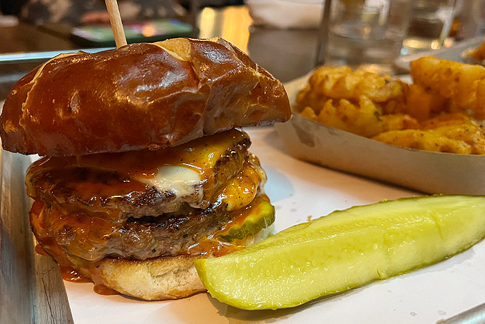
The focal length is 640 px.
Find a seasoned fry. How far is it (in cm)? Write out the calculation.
Pixel: (422, 141)
Endpoints: (372, 137), (470, 148)
Size in pixels = sqrt((470 - 372)^2 + (148 - 137)^2) = 99 px
Real size ≈ 5.2 cm
Distance from the camera = focal length * real size / size in pixels = 640 * 5.2 / 99 = 33.6 cm
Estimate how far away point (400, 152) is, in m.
0.34
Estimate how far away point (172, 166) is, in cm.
25.8
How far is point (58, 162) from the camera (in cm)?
27.2
